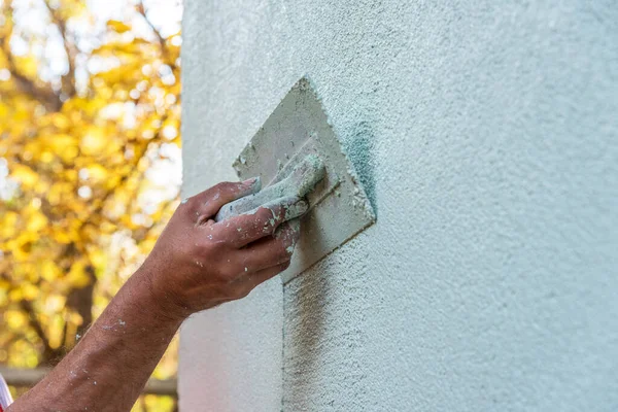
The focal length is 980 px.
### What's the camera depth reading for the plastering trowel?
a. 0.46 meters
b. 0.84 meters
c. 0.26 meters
b.

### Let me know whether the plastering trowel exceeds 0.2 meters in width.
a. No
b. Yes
a.

